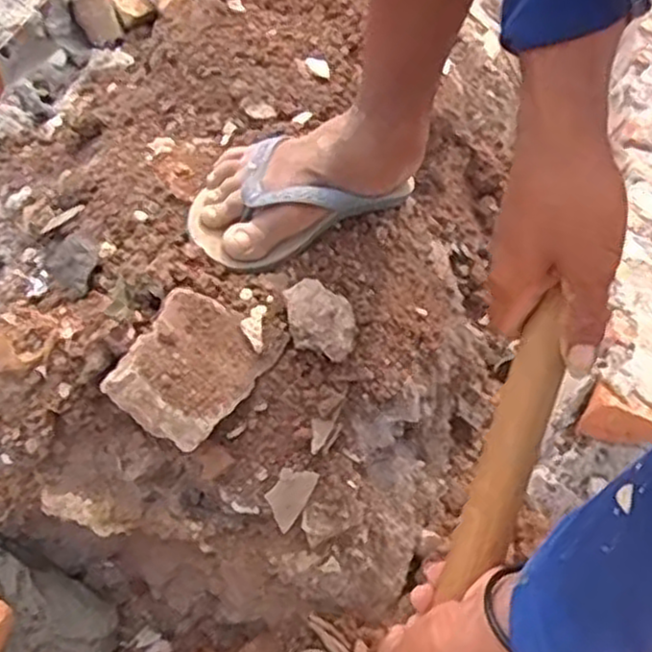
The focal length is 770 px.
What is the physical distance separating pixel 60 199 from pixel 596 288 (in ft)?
1.74

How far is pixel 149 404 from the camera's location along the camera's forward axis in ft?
1.93

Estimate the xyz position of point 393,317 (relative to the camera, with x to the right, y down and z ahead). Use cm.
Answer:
(6.5, -0.9, 74.7)

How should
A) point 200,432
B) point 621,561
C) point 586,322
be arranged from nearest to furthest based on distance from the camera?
point 621,561 < point 586,322 < point 200,432

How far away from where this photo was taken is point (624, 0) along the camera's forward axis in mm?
376

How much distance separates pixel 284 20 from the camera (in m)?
0.91

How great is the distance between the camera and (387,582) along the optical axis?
73.9cm

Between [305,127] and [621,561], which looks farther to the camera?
[305,127]

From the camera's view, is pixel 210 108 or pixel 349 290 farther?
pixel 210 108

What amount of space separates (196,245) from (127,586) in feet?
1.17

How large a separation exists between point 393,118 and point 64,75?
71.4cm

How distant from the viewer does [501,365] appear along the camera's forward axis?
95.8 centimetres

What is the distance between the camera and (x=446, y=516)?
2.713 feet

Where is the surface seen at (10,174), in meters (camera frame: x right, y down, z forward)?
(-0.408, -0.196, 0.987)

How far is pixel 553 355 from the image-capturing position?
0.46 metres

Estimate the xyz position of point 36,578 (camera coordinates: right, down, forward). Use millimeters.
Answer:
(-273, 237, 723)

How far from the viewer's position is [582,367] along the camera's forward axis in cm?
44.8

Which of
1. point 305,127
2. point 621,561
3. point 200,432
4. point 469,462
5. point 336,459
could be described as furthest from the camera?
point 469,462

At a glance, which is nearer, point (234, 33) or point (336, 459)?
point (336, 459)

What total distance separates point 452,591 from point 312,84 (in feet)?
1.88

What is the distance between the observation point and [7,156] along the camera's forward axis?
104.2 centimetres

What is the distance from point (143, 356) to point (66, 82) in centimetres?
78.0

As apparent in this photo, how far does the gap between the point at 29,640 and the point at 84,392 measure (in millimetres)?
251
